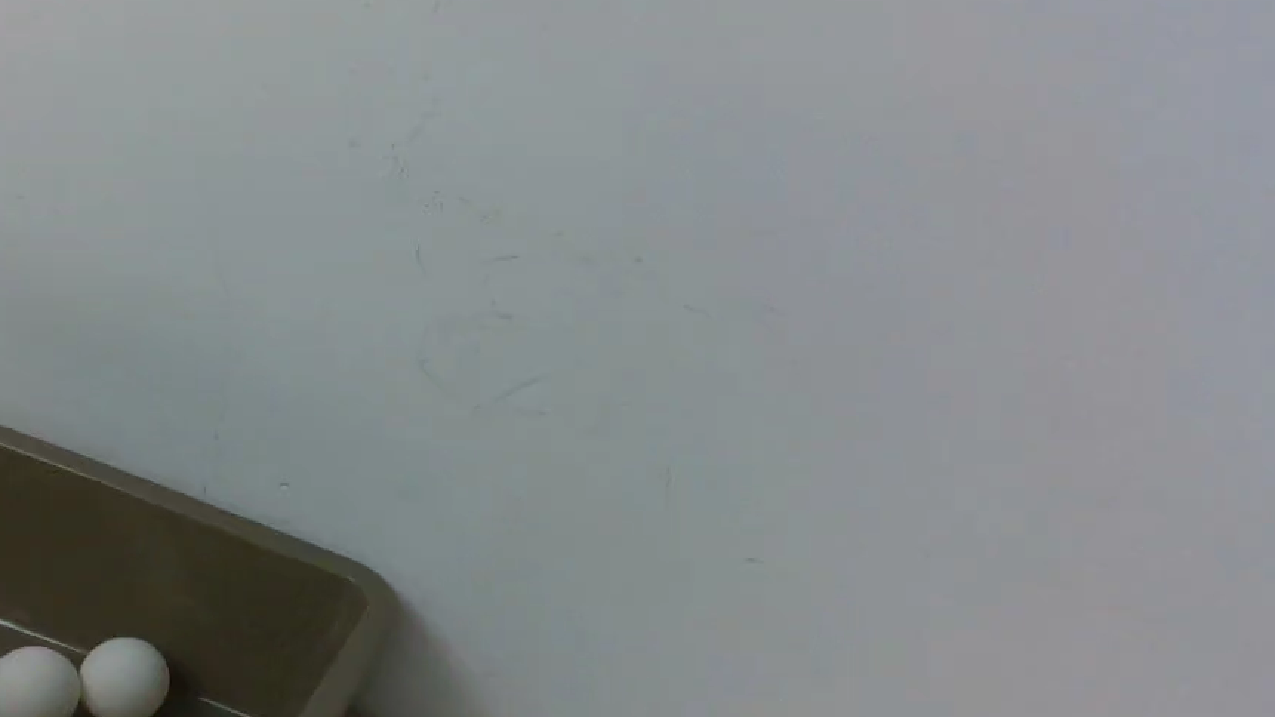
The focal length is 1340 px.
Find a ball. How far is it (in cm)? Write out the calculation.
Pixel: (120, 673)
Edge pixels: (81, 688), (169, 674)
Size in the image = √((169 - 81)² + (688 - 674)²) = 89 px
Real size ≈ 3.9 cm
Depth = focal length × real size / size in the image = 1340 × 3.9 / 89 = 58.7 cm
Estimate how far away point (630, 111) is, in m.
0.50
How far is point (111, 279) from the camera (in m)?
0.61
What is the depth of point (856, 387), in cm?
52.4
